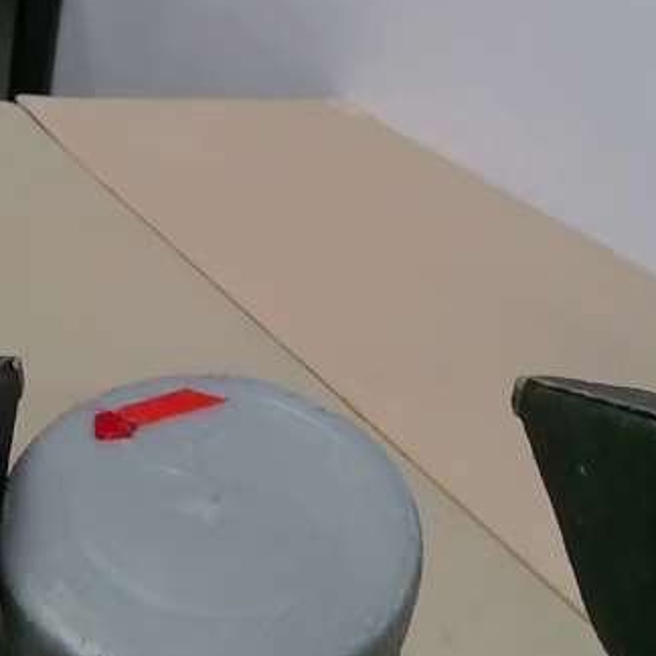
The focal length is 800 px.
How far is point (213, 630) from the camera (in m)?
0.071
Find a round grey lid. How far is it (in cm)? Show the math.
Position in the image: (221, 555)
Edges: (4, 518), (417, 577)
Size in pixels = √((417 - 4)² + (577 - 518)²) = 417 px
Real size ≈ 4.2 cm
Distance = focal length · real size / size in pixels = 800 · 4.2 / 417 = 8.1 cm
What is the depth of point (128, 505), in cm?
8.1
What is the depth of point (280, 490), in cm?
8.5
